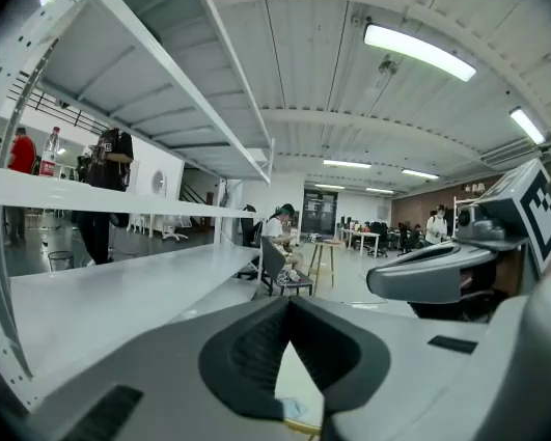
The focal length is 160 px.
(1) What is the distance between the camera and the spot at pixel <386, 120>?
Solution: 212.4 cm
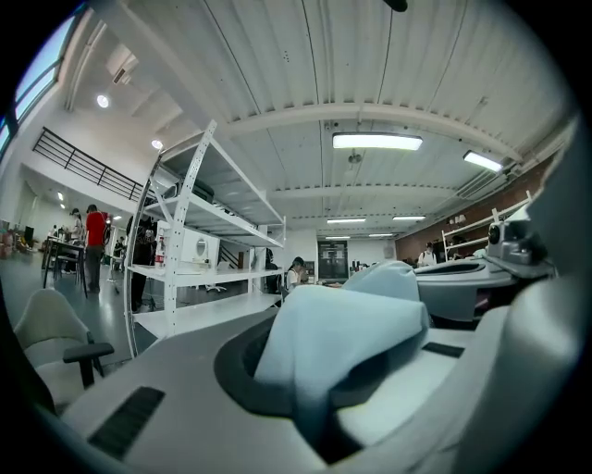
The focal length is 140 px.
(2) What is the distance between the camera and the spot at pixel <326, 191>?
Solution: 314.4 cm
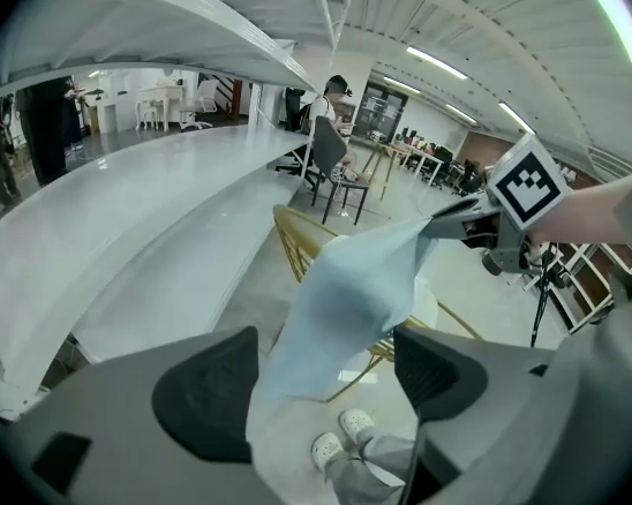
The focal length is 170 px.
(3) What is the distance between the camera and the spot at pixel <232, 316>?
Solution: 78.5 cm
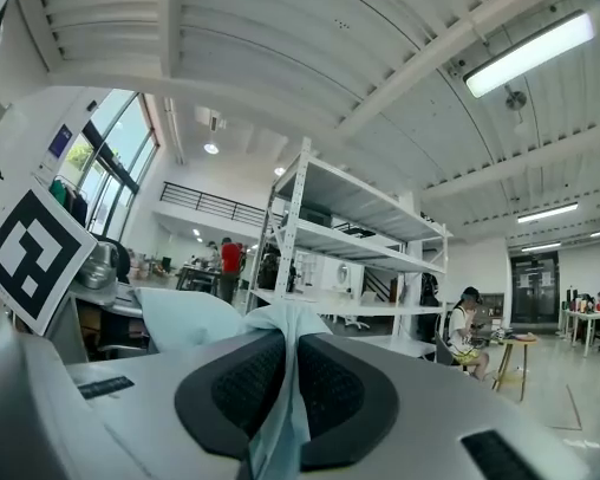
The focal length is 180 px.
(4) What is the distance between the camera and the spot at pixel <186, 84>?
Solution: 117.6 cm
